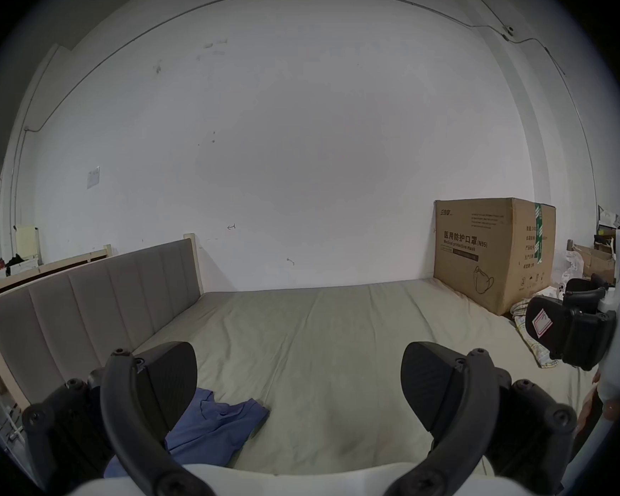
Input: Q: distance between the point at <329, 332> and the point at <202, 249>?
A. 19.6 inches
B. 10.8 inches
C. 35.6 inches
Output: C
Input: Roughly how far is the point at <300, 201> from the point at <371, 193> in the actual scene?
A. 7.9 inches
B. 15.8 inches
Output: B
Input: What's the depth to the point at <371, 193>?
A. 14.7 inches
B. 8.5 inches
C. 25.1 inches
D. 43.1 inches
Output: D
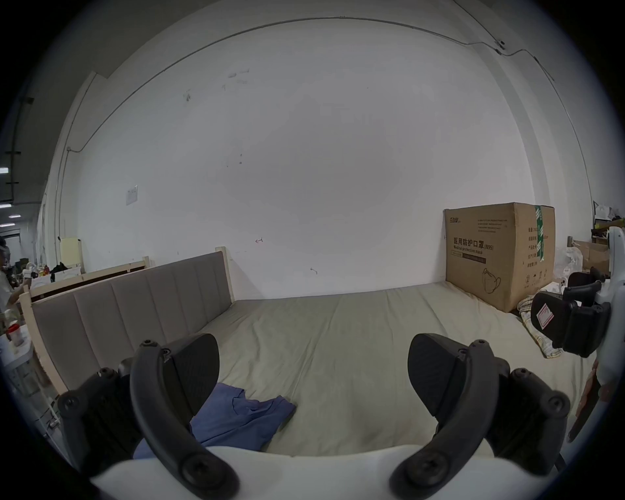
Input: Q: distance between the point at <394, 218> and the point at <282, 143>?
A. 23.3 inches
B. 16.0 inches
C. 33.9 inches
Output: C
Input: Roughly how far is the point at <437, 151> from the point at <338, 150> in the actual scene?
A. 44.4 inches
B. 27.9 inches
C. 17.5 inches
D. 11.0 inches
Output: B
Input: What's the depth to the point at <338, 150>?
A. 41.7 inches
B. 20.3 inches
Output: A
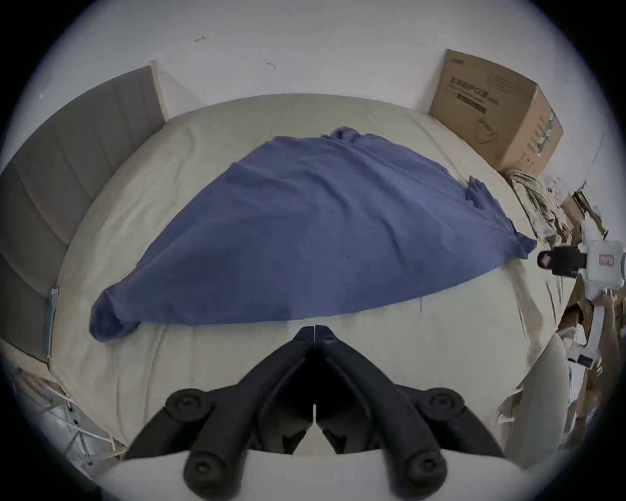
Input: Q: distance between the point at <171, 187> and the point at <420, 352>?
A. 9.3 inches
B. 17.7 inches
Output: B
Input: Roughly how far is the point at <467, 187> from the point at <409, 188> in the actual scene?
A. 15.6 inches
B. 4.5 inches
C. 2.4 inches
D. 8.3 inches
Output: D
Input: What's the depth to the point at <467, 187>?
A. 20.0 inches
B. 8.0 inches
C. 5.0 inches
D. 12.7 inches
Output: D
